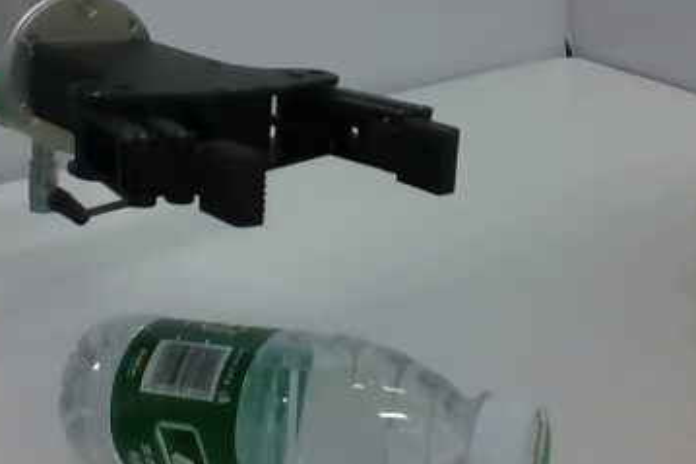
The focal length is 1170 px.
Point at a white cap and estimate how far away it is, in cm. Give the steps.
Position in the image: (510, 449)
Opposite edges: (471, 442), (549, 458)
Size in the image = sqrt((549 - 471)^2 + (458 - 442)^2) = 80 px
Actual size ≈ 2.6 cm
Depth = focal length * actual size / size in the image = 1170 * 2.6 / 80 = 38.0 cm
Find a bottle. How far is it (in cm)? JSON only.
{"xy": [328, 426], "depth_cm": 39.6}
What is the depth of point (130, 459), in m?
0.43
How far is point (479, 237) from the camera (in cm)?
63.7
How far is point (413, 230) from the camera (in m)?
0.66
